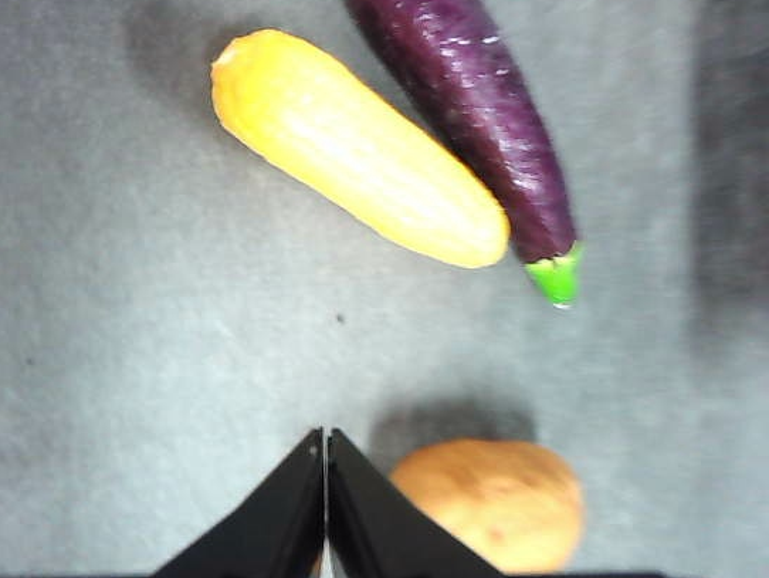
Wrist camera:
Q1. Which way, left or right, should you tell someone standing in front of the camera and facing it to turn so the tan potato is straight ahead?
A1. left

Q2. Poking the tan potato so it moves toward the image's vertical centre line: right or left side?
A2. right

